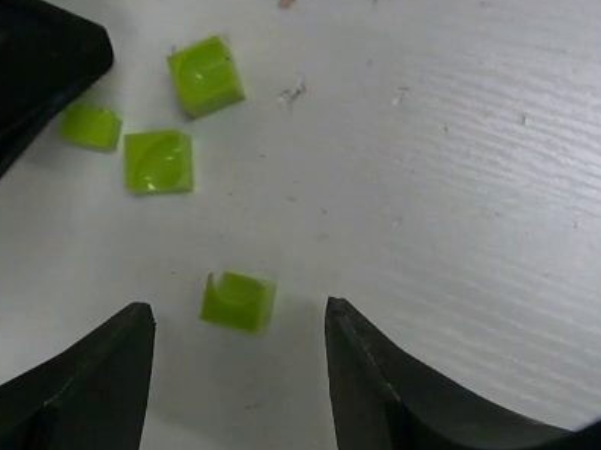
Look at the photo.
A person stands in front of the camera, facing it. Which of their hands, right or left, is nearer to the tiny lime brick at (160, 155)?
right
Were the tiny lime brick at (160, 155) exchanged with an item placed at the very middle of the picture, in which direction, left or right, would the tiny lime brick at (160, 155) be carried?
right
